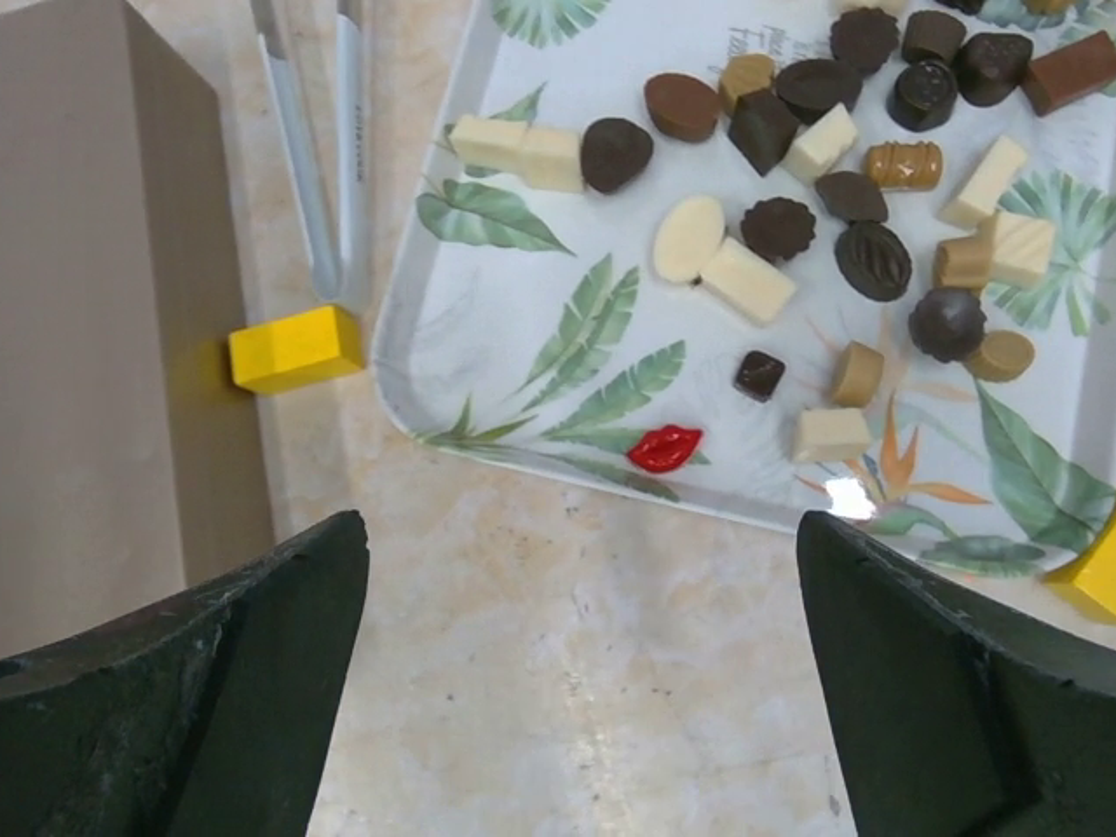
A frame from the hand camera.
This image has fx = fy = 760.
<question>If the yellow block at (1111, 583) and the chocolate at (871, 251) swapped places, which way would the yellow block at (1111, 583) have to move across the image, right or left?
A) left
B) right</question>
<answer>A</answer>
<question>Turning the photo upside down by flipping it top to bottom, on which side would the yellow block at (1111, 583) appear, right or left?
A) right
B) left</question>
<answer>A</answer>
